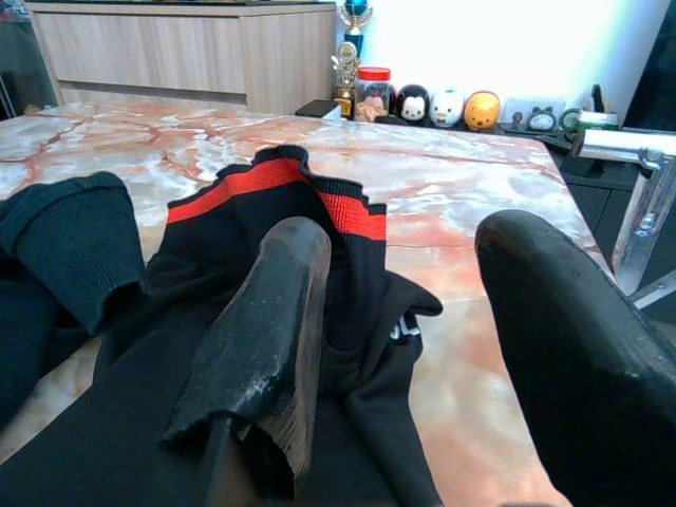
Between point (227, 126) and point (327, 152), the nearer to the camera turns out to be point (327, 152).
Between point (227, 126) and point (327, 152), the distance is 20.3cm.
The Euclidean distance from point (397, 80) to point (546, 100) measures 43.2cm.
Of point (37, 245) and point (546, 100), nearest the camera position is point (37, 245).
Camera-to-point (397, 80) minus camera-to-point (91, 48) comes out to 35.0cm.
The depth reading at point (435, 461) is 19.1cm.
